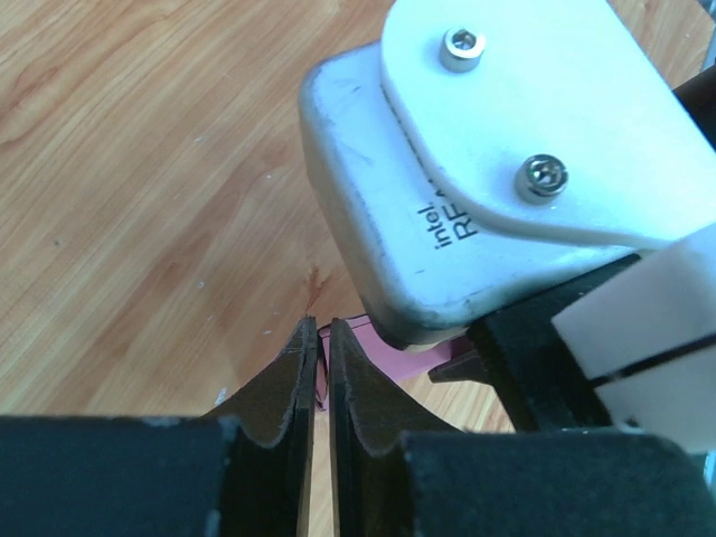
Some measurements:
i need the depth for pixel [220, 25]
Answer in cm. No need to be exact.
Looks like 26 centimeters.

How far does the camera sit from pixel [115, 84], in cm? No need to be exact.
Close to 23 centimeters.

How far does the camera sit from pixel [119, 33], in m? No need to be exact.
Its depth is about 0.23 meters.

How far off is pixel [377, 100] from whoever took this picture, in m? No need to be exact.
About 0.06 meters.

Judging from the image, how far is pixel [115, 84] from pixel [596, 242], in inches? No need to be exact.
I'd say 9 inches.

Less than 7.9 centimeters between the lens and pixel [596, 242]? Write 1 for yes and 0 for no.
1

